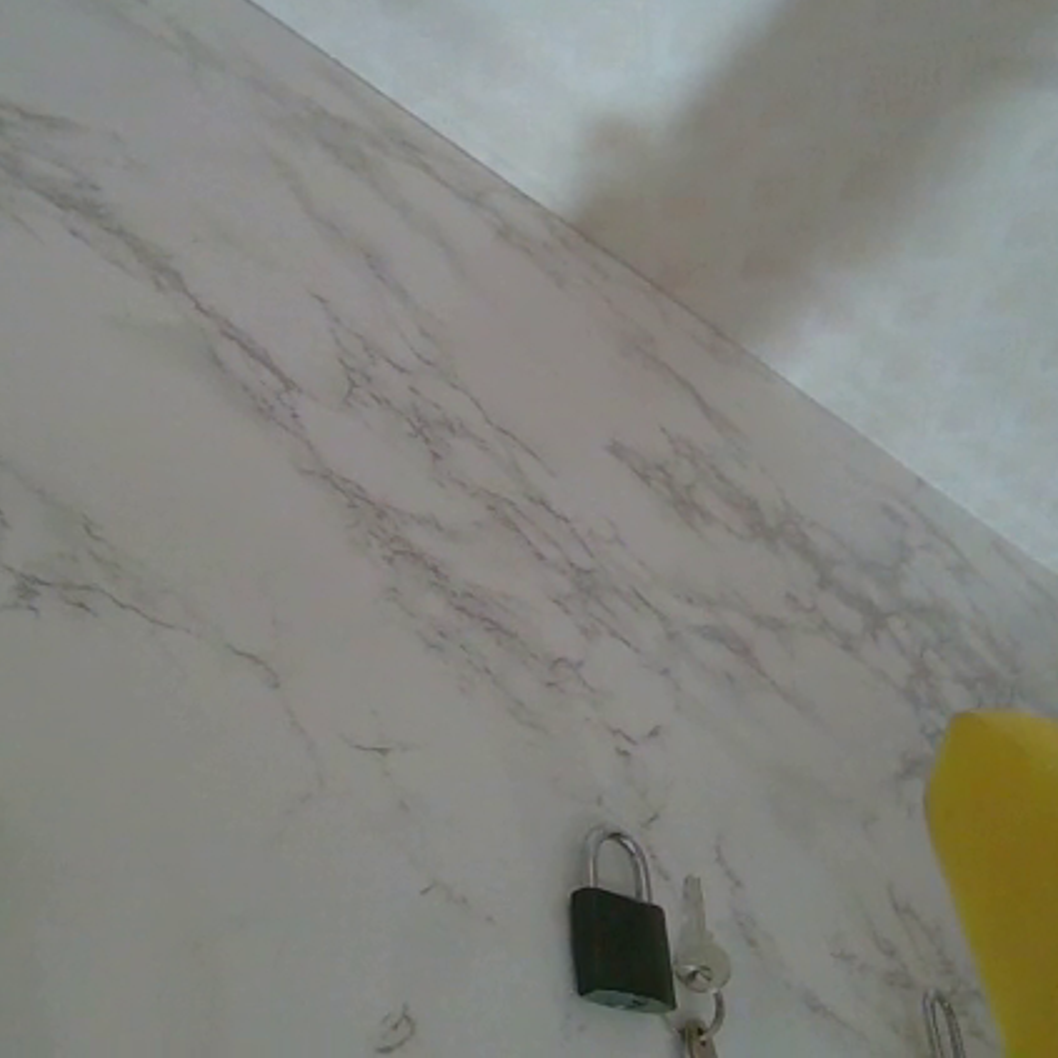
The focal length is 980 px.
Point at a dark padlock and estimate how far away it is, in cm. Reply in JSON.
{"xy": [616, 931], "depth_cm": 27.8}
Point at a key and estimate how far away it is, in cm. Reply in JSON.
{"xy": [699, 956], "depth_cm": 30.7}
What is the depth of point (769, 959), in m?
0.33
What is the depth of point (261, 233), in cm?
38.4
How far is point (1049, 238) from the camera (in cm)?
54.3
